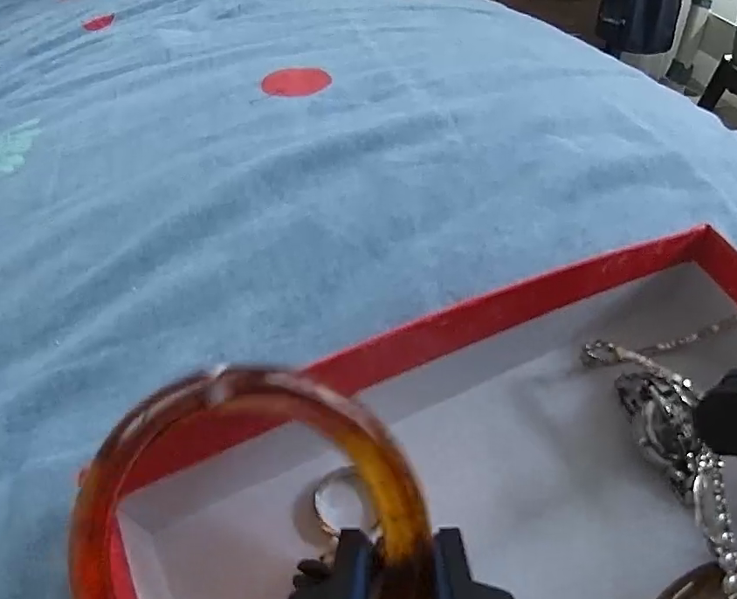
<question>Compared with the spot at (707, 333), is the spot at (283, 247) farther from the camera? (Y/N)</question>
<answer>Y</answer>
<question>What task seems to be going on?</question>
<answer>Moving jewelry into or out of a box</answer>
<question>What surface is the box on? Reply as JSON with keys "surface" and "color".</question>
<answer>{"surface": "fabric-covered bed", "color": "blue"}</answer>
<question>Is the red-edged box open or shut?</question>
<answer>The box is open.</answer>
